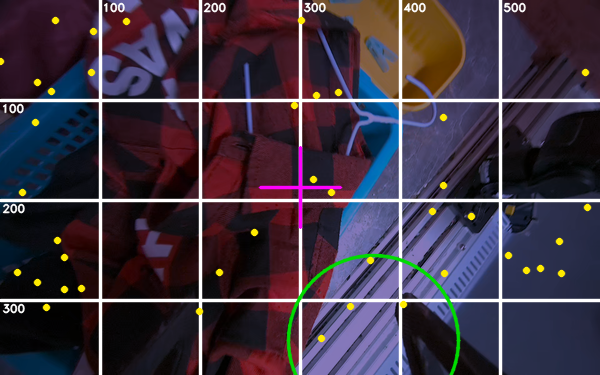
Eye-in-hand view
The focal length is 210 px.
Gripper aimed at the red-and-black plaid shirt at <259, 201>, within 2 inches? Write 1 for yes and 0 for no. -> 1
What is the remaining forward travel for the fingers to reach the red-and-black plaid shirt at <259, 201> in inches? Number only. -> 2.6
